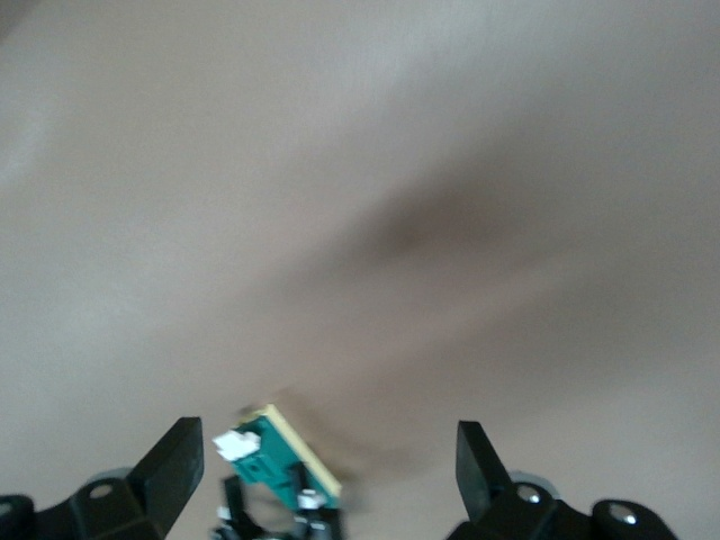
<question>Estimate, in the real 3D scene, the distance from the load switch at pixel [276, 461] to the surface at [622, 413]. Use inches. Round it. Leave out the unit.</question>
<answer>12</answer>
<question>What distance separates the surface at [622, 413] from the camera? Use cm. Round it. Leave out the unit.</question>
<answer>35</answer>
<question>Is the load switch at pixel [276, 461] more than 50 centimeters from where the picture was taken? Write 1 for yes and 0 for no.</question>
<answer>0</answer>
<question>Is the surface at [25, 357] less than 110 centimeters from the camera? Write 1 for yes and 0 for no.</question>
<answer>1</answer>
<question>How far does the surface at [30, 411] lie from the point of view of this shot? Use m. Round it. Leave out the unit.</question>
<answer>0.49</answer>
